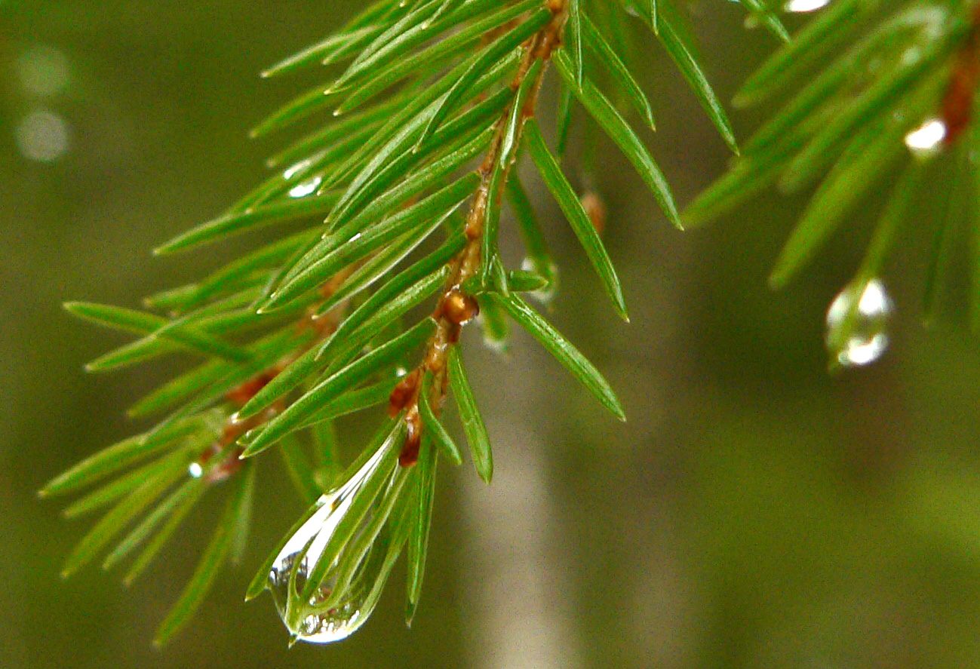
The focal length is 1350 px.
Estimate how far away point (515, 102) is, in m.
0.098
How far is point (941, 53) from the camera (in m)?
0.095
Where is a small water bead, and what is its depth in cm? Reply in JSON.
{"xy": [308, 557], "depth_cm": 9.7}
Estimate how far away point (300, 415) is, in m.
0.093
